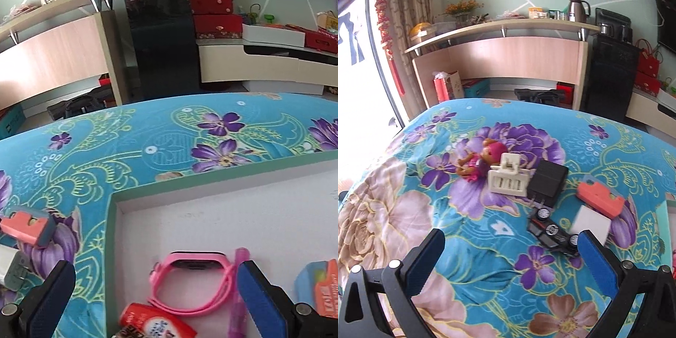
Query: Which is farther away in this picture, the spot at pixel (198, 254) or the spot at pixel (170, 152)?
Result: the spot at pixel (170, 152)
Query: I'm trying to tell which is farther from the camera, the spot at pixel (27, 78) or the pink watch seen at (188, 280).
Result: the spot at pixel (27, 78)
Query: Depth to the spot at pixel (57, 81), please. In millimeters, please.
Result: 1255 millimetres
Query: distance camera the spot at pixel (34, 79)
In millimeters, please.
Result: 1203 millimetres
